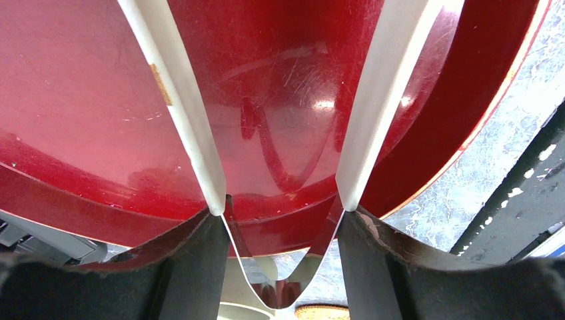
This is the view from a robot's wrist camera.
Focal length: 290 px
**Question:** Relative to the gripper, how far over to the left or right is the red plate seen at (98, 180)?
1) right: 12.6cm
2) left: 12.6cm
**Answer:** 2

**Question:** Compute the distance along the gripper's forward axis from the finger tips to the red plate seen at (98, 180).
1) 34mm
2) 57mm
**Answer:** 1

